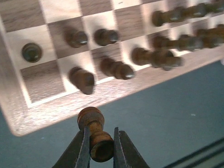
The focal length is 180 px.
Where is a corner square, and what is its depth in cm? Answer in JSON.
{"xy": [41, 81], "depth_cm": 15.0}
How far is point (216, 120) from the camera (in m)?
0.287
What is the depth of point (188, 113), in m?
0.259
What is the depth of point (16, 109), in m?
0.146
